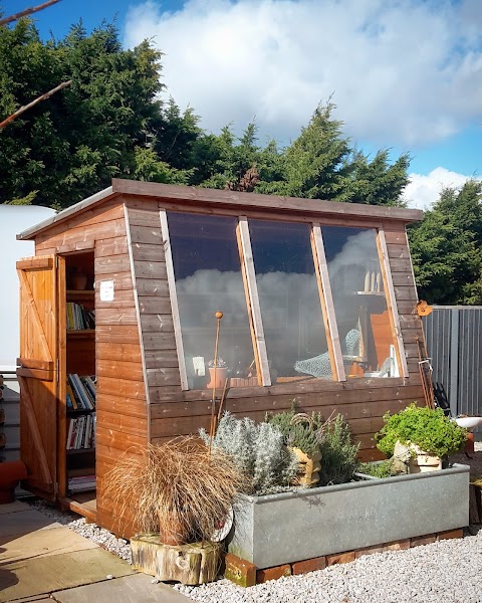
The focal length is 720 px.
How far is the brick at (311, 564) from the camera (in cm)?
439.8
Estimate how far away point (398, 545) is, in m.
4.844
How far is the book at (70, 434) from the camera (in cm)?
648.0
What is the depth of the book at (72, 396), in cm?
649.2
